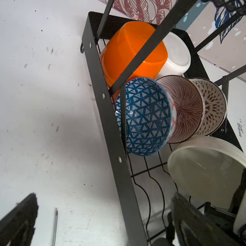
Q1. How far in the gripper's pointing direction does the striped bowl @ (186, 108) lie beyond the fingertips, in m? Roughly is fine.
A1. Approx. 0.17 m.

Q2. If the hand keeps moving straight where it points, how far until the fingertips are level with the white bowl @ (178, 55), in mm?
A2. Approx. 264 mm.

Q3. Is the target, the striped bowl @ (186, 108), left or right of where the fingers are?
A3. Right.

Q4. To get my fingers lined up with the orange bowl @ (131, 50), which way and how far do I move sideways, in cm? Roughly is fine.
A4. 5 cm to the right.

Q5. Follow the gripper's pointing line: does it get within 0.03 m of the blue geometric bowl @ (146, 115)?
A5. No.

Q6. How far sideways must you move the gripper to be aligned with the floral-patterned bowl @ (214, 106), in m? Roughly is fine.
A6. 0.21 m to the right.

